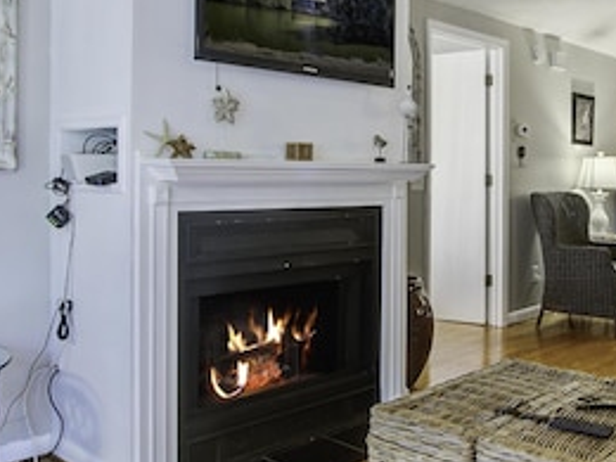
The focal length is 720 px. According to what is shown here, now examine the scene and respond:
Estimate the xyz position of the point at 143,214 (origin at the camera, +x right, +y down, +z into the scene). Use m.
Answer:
(-0.54, -0.06, 2.64)

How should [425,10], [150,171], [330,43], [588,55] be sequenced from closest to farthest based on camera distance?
[150,171] → [330,43] → [425,10] → [588,55]

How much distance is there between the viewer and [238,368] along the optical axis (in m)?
3.06

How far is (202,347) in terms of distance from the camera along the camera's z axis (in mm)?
2900

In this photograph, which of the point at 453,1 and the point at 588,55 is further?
the point at 588,55

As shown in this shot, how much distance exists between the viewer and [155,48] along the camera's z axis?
8.76ft

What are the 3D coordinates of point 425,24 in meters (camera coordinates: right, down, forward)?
(0.77, -1.34, 4.55)

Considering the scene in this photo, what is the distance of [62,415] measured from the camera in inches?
123

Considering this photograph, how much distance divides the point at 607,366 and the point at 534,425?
8.15 feet

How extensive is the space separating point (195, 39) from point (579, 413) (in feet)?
6.07

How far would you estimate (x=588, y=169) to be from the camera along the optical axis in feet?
18.8

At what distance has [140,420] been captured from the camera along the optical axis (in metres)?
2.68

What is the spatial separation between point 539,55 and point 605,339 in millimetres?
2241

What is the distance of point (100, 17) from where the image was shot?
2.78 meters

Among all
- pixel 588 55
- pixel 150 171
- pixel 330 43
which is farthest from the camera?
pixel 588 55

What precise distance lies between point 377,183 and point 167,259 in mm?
1052

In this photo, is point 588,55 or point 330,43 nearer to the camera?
point 330,43

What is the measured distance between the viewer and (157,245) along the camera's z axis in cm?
265

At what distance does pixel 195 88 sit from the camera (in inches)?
109

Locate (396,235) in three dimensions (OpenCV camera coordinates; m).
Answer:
(0.43, 0.02, 3.39)

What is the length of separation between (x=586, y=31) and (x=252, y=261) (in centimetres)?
399

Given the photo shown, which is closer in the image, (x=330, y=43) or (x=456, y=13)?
(x=330, y=43)

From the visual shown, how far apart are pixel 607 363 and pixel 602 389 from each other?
2176 millimetres
